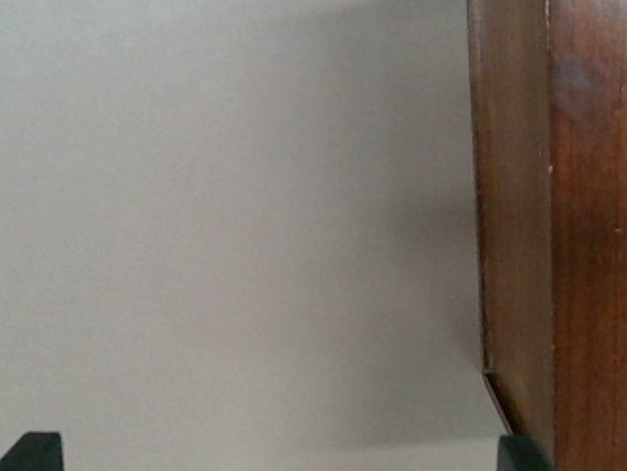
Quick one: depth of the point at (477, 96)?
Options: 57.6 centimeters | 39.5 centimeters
57.6 centimeters
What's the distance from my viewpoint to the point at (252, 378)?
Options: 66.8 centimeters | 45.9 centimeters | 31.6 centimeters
66.8 centimeters
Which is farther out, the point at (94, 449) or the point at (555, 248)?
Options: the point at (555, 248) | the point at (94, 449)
the point at (94, 449)
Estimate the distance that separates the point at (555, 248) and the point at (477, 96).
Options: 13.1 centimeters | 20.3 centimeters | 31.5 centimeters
20.3 centimeters
